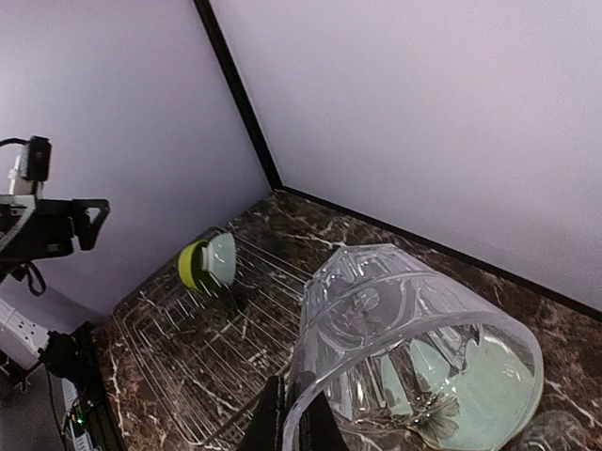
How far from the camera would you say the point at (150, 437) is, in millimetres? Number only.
455

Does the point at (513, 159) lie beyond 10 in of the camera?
Yes

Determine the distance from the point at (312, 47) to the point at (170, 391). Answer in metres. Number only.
0.722

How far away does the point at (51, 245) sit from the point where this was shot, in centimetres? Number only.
30.7

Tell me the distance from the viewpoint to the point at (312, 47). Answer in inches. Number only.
22.4

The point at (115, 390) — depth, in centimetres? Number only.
55.6

